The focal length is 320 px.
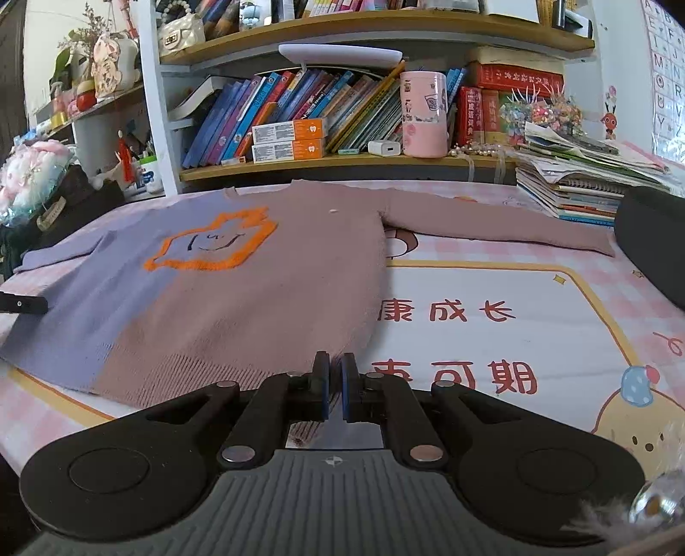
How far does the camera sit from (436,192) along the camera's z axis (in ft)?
1.55

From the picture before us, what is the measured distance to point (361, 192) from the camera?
434 mm

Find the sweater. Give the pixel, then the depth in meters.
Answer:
(240, 299), 0.234 meters

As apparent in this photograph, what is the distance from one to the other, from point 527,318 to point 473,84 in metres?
0.58

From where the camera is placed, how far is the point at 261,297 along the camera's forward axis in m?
0.23

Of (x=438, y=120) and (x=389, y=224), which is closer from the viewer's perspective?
(x=389, y=224)

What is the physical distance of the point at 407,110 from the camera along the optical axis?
502 mm

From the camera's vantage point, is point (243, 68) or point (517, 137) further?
point (243, 68)

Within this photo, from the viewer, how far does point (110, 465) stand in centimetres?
4.4

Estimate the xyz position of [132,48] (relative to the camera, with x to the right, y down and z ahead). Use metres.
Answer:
(-0.471, -0.561, 0.483)

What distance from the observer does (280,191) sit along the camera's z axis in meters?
0.49

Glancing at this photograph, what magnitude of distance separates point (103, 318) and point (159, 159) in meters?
0.53

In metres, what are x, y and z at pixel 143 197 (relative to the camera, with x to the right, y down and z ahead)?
(-0.518, -0.242, 0.745)

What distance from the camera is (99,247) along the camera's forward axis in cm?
37.4

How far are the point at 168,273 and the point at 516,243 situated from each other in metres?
0.36

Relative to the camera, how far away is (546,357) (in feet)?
0.53

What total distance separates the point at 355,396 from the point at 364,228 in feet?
0.85

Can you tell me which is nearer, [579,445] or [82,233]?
[579,445]
